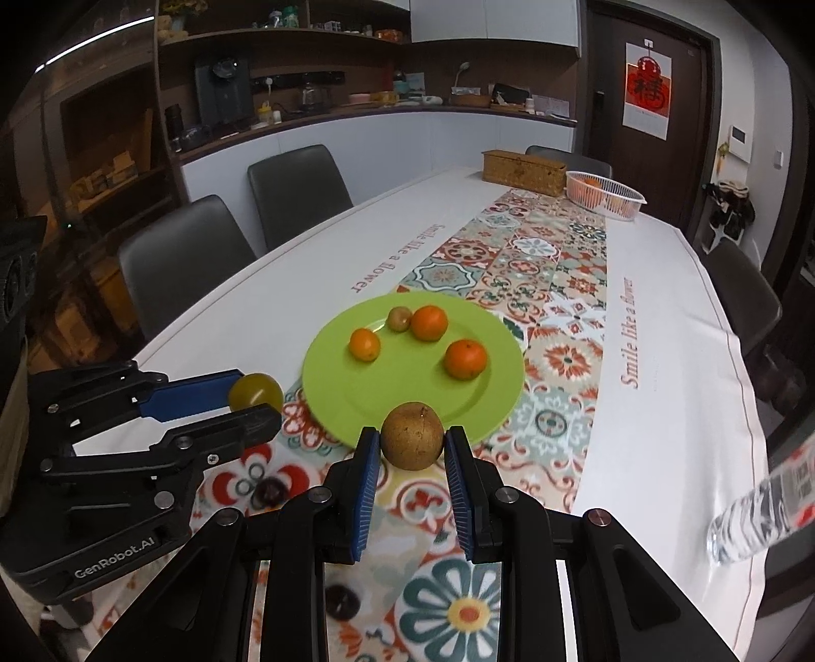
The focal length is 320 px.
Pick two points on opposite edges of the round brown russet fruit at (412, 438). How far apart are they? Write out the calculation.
Real span ≈ 2.8 cm
Opposite edges: (412, 401), (412, 471)
Apparent span = 471 - 401 = 70 px
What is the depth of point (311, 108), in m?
1.194
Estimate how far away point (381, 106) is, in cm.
146.8
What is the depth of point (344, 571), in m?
0.183
